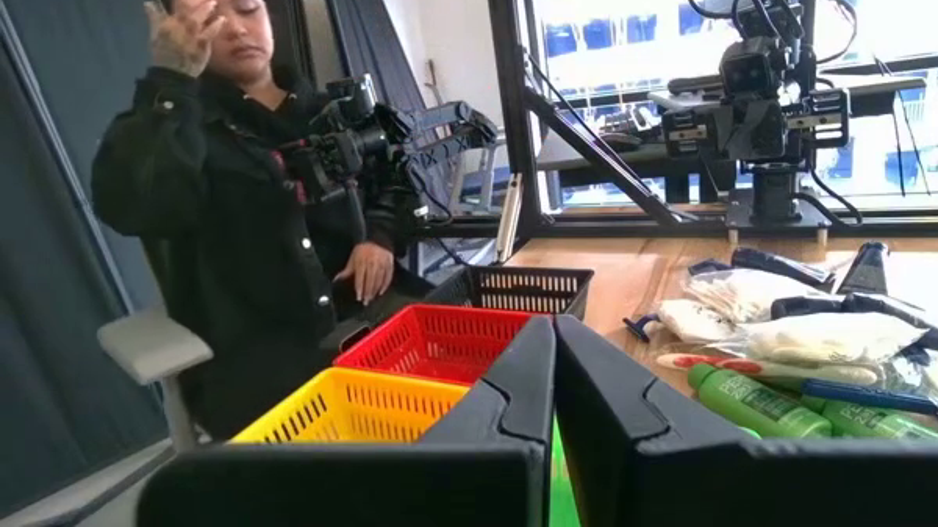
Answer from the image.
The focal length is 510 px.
Query: Which way should the end effector shift to line up with the red basket at 440,341, left or right?
Result: Left
Query: how far up or down should you move the gripper, in its own frame, to line up on the red basket at 440,341? No need to be exact. Say it as you would aloud.
Result: Down: twenty centimetres
Query: how far is the red basket at 440,341 in front of gripper along the direction its pointing
No need to be exact. Say it as you would aloud.
Result: Thirty-two centimetres
